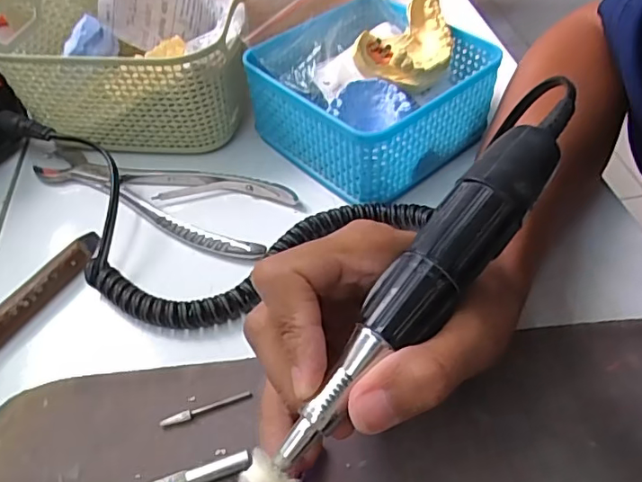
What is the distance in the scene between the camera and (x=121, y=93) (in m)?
0.351

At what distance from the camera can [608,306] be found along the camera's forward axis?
29.6 centimetres

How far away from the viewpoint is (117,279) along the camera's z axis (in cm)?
30.8

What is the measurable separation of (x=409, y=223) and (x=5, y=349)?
237 millimetres

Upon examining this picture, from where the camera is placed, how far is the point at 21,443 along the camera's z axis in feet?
0.850

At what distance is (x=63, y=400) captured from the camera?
27.0 cm

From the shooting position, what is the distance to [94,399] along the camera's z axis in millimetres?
269

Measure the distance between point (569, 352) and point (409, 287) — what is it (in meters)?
0.128

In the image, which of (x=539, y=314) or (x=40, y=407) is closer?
(x=40, y=407)

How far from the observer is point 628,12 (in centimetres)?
33.5

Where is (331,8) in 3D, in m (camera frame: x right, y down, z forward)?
(0.008, -0.172, 0.398)

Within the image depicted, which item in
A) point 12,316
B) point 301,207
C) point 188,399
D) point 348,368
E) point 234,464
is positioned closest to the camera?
point 348,368

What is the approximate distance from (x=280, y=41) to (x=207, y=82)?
63 millimetres

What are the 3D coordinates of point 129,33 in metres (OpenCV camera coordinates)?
(-0.155, -0.169, 0.439)

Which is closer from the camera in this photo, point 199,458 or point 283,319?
point 283,319

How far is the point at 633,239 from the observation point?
31.8 centimetres

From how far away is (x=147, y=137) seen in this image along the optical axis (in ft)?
1.245

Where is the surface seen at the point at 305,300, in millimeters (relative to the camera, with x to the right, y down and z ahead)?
(-5, 20, 186)

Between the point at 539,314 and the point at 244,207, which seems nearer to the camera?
the point at 539,314

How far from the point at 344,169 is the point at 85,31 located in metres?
0.218

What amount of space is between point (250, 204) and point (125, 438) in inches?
6.50

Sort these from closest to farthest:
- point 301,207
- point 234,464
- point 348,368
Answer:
1. point 348,368
2. point 234,464
3. point 301,207

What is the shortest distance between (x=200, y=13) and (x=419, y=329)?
0.327 meters
